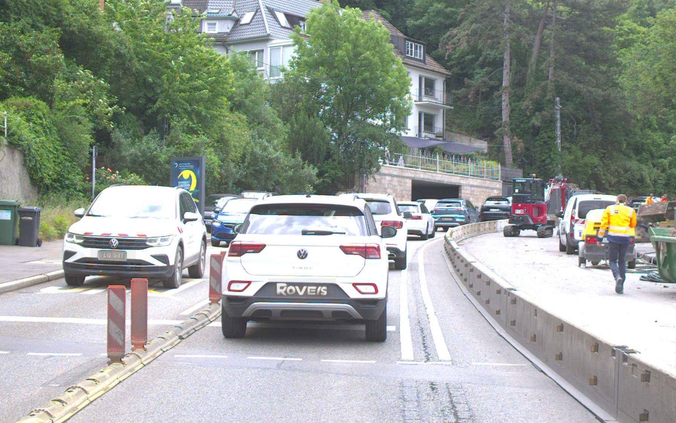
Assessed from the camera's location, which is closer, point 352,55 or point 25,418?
point 25,418

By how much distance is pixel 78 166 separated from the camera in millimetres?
41126

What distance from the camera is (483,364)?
40.0 ft

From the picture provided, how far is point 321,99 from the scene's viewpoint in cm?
7654

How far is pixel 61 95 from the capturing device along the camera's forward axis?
4200cm

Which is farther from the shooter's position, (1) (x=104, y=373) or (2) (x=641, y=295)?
(2) (x=641, y=295)

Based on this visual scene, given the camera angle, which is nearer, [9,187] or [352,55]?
[9,187]

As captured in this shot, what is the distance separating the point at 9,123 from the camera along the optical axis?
3719 centimetres

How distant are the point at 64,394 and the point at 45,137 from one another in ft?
100.0

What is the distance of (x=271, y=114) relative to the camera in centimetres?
6509

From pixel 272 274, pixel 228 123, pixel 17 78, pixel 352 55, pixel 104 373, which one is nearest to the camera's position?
pixel 104 373

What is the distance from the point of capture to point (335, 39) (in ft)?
244

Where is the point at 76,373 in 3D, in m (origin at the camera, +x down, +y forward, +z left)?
(1.38, 10.99, 2.23)

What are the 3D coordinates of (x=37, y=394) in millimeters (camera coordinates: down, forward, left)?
(1390, 9879, 2306)

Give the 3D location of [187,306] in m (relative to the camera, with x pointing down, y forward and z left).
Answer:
(1.31, 17.97, 2.11)

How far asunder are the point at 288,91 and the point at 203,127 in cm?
2741

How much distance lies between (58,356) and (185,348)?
134 centimetres

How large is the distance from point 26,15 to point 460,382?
36.5 meters

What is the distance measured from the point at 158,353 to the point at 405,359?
239cm

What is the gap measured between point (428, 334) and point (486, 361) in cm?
260

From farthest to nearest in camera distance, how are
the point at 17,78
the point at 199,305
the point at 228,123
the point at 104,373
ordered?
the point at 228,123, the point at 17,78, the point at 199,305, the point at 104,373

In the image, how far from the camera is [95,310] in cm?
1691

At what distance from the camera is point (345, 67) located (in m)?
74.9
